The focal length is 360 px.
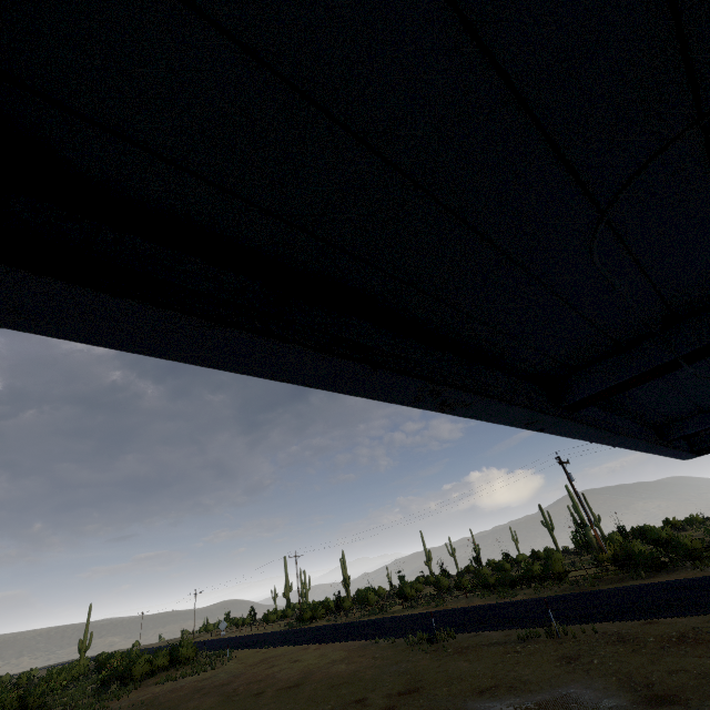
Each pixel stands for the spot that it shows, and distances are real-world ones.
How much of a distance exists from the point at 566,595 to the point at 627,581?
3.69 meters

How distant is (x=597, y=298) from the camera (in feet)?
6.12

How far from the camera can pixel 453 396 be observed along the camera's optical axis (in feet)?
6.03

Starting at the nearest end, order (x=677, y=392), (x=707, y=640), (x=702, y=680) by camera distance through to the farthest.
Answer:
(x=677, y=392), (x=702, y=680), (x=707, y=640)

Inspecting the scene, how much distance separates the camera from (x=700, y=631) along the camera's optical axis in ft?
33.6

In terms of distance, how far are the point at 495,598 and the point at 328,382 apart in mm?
32941

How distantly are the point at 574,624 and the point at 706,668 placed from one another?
6.78 m

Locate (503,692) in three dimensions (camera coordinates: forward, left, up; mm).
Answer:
(9570, -3993, -9107)

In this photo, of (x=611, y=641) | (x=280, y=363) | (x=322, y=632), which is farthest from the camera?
(x=322, y=632)

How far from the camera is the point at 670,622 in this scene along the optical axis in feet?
37.8

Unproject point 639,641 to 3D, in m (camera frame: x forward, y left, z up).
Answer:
(10.72, -8.59, -8.66)

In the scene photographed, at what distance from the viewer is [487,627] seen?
17.1 m

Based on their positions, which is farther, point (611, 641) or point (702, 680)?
point (611, 641)

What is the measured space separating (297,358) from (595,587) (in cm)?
2910

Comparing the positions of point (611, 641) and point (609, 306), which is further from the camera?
point (611, 641)

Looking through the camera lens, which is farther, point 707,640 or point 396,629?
point 396,629

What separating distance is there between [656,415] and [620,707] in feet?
24.9

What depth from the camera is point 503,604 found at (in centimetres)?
2320

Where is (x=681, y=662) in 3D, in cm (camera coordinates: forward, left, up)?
(865, -796, -750)

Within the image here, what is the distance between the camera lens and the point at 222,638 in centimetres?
5412

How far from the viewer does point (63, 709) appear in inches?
974

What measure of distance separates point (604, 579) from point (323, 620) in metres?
34.1

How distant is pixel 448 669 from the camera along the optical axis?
12492 mm
